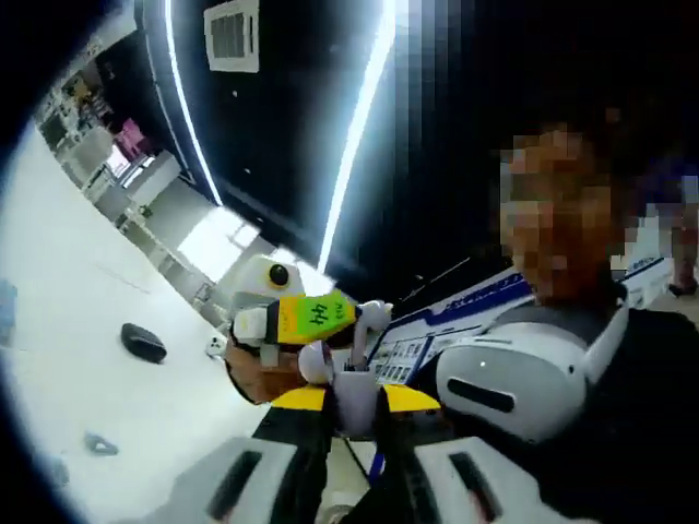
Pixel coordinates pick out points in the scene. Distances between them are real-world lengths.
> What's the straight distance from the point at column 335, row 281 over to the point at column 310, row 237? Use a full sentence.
The distance of the point at column 335, row 281 from the point at column 310, row 237 is about 143.1 cm.
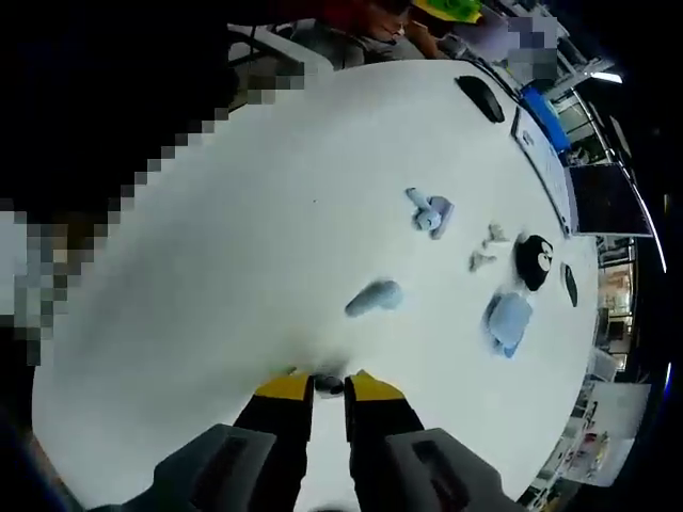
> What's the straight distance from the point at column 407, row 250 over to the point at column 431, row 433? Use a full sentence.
The distance of the point at column 407, row 250 from the point at column 431, row 433 is about 12.0 cm.
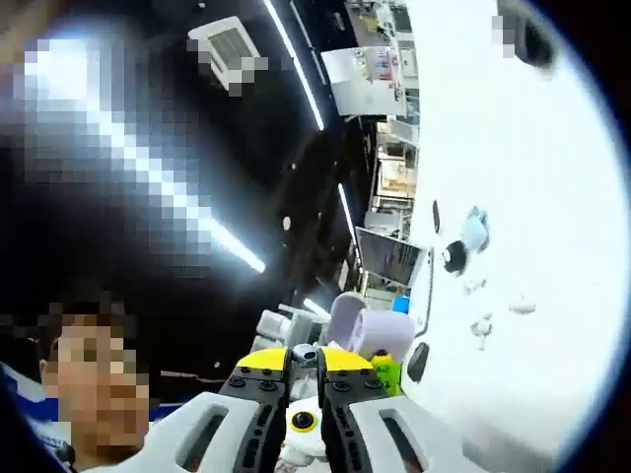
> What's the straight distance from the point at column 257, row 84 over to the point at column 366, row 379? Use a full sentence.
The distance of the point at column 257, row 84 from the point at column 366, row 379 is about 318.5 cm.
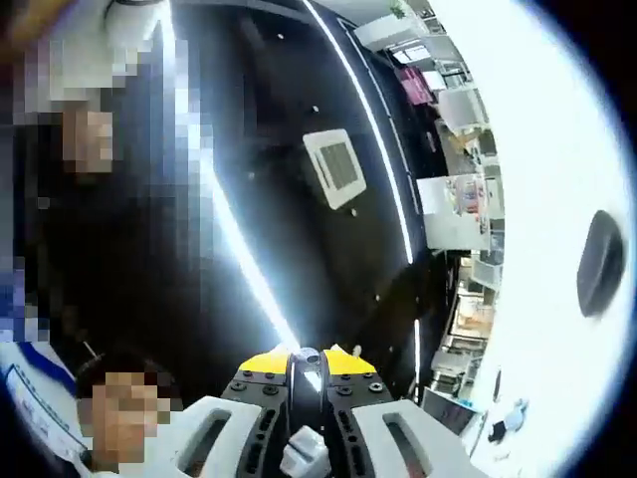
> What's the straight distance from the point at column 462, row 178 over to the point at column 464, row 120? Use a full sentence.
The distance of the point at column 462, row 178 from the point at column 464, row 120 is about 175.7 cm.
